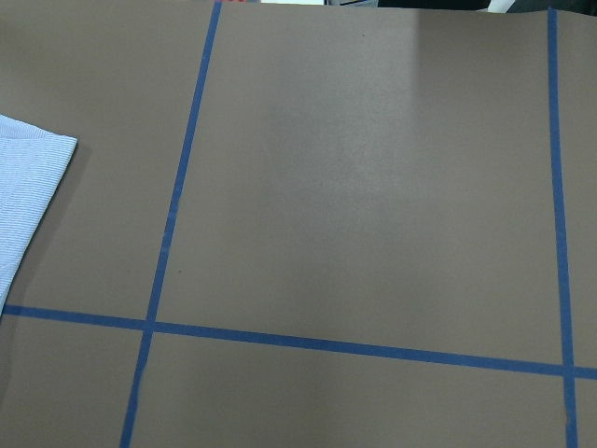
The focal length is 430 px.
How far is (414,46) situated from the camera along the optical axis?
505 millimetres

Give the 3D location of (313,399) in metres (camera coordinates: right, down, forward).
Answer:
(0.013, 0.165, 0.402)

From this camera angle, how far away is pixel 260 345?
0.419 metres

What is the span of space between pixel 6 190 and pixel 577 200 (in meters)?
0.611

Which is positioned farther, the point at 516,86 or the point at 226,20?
the point at 226,20

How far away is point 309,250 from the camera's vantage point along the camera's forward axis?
0.443m

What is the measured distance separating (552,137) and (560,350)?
221mm

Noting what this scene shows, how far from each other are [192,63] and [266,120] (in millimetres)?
122

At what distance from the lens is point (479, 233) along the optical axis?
0.437m

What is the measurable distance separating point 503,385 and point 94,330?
396mm

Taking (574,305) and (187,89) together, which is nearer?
(574,305)

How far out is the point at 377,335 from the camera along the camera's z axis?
16.34 inches

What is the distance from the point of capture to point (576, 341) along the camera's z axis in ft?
1.322

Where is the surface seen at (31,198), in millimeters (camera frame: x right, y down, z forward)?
(-291, -26, 466)

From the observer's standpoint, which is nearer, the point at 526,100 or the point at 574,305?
the point at 574,305

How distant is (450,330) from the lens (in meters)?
0.412

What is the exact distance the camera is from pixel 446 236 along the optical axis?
1.438 ft

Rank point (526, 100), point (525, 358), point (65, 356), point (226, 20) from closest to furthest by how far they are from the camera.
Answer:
point (525, 358)
point (65, 356)
point (526, 100)
point (226, 20)

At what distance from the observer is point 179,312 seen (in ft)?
1.420

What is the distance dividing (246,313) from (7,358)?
0.800ft

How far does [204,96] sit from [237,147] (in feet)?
0.258

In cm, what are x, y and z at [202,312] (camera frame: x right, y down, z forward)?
(-9.7, 9.0, 43.1)

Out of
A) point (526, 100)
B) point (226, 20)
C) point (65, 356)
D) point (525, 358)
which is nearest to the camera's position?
point (525, 358)
